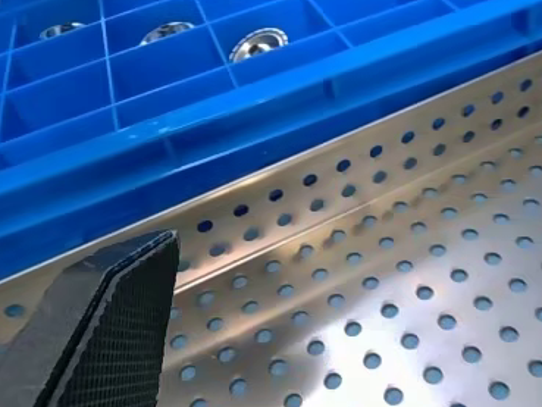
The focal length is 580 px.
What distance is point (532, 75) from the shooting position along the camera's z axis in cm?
23.6

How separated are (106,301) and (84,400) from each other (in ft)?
0.040

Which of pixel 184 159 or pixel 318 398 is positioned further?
pixel 184 159

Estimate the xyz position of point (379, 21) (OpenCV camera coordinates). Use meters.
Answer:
(0.054, -0.090, 0.282)

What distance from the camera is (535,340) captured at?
18.7cm

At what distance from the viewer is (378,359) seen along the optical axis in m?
0.199

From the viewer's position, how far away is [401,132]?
0.232 metres

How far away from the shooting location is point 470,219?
227 mm

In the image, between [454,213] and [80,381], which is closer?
[80,381]

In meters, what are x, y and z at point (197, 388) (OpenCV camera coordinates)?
(-0.025, 0.064, 0.204)

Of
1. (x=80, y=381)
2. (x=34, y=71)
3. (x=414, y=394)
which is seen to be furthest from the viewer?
(x=34, y=71)

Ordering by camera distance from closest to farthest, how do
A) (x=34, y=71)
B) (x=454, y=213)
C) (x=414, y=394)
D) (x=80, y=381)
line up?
(x=80, y=381) < (x=414, y=394) < (x=454, y=213) < (x=34, y=71)

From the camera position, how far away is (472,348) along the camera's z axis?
19.2cm

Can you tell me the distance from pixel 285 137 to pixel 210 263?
0.060 metres

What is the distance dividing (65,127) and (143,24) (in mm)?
97

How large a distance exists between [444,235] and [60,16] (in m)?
0.273

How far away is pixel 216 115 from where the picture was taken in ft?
0.727

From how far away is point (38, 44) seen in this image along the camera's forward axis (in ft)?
1.083

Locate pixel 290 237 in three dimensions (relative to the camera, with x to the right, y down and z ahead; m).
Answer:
(0.008, 0.014, 0.243)

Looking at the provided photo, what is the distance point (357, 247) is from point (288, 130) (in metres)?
0.055

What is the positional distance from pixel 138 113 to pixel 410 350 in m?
0.163

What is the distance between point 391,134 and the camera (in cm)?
23.1
